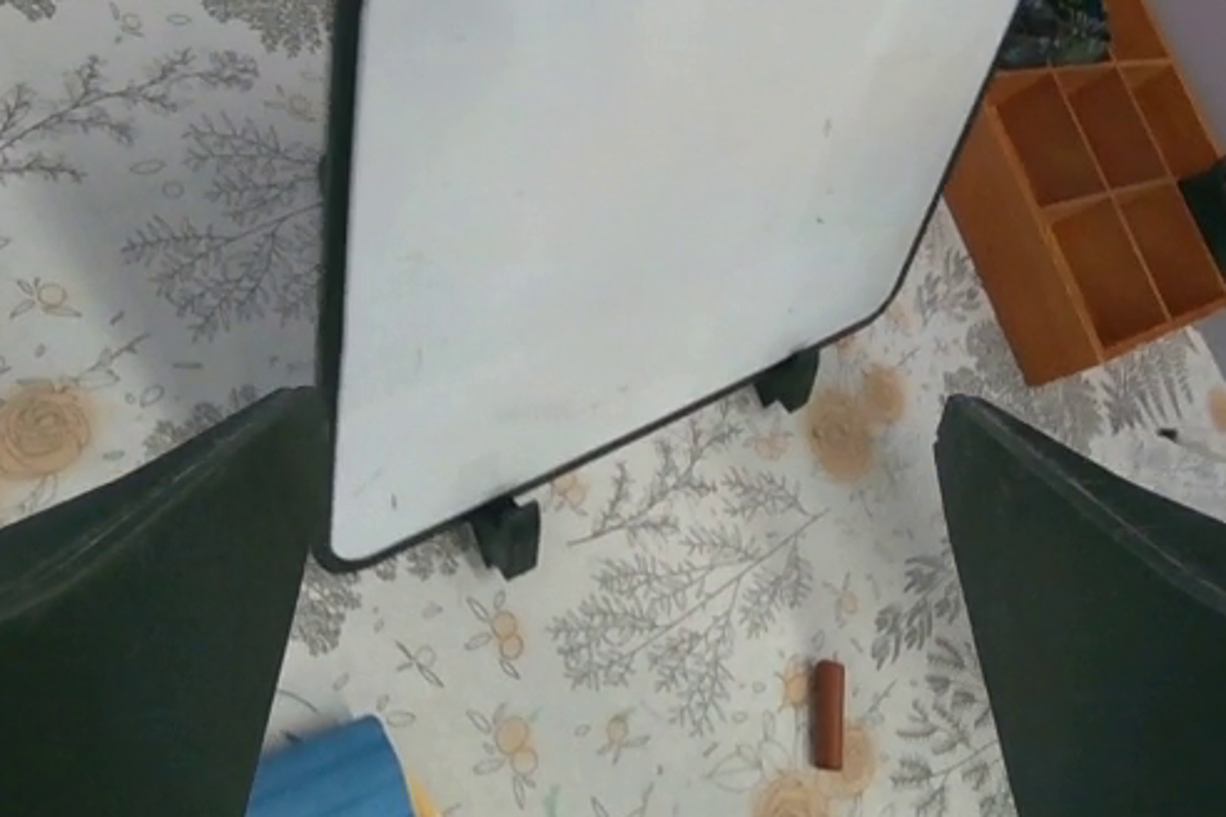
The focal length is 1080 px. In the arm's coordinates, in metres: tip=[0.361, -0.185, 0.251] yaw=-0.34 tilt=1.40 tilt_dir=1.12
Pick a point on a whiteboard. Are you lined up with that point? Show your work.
Whiteboard: at (656, 83)
Going straight down, the gripper lands at: (209, 648)
Error right in the image ≈ 0.054 m
Error up in the image ≈ 0.130 m
Image right, in the arm's axes = (cos(yaw), sin(yaw)) = (cos(-0.34), sin(-0.34)) = (0.943, -0.333)
Image up, in the arm's axes = (-sin(yaw), cos(yaw)) = (0.333, 0.943)
Move = error right * image right + error up * image up = 0.054 * (0.943, -0.333) + 0.130 * (0.333, 0.943) = (0.094, 0.105) m
New position = tip + move = (0.361, -0.185) + (0.094, 0.105) = (0.455, -0.080) m
Distance to move = sqrt(0.094^2 + 0.105^2) = 0.141 m
Lined up (within 0.02 m)? 0.141 >= 0.02, so no
